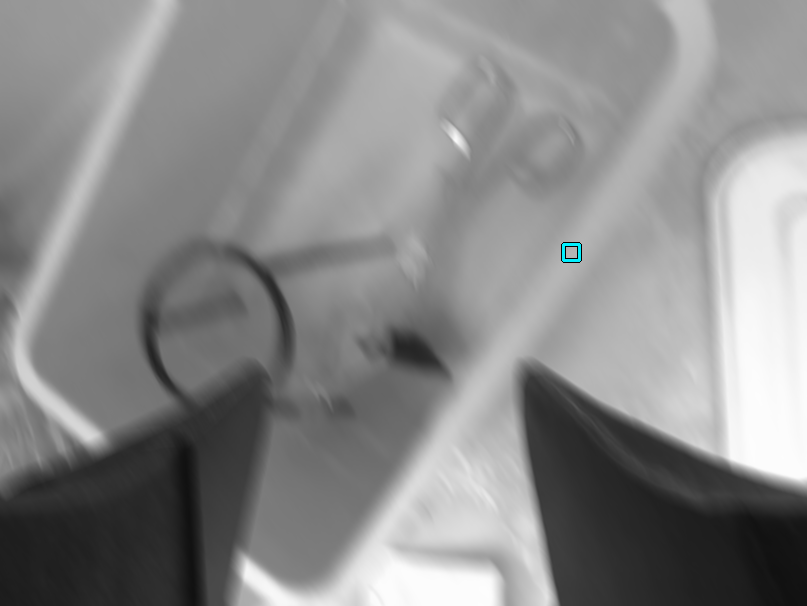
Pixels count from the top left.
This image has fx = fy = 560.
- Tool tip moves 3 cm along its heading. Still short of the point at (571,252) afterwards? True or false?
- true
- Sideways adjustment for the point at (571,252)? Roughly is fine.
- right: 6 cm
